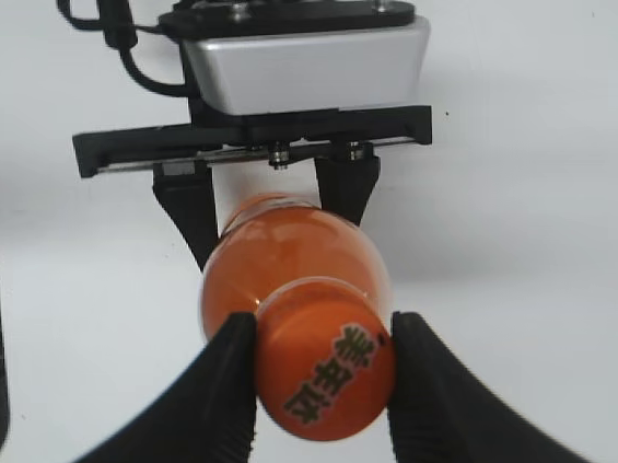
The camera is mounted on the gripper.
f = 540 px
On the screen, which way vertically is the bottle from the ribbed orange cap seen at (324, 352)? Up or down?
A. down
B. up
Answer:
B. up
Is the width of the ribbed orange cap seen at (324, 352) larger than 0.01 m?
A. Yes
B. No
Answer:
A. Yes
